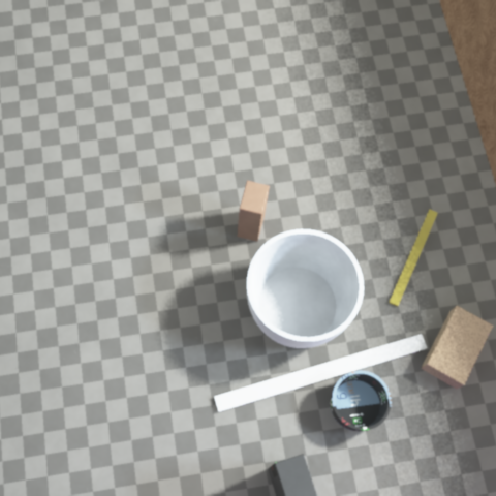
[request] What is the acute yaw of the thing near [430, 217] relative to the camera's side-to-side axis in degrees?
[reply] 64
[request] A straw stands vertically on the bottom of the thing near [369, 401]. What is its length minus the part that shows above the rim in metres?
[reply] 0.033
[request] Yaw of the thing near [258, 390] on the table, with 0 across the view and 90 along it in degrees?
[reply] 17
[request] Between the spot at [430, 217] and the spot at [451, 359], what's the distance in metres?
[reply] 0.181
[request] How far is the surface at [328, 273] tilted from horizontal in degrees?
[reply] 73
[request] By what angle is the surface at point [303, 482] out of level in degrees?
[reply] 0
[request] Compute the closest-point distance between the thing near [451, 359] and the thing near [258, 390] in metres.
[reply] 0.005
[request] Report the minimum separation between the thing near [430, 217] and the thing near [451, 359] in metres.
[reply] 0.056
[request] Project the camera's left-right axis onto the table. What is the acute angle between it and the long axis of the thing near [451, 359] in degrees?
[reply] 59
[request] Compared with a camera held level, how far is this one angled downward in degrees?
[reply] 70
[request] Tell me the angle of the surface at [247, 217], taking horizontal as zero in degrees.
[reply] 90
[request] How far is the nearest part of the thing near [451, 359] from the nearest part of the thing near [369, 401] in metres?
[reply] 0.056
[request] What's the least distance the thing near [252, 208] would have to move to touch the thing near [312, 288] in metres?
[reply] 0.030
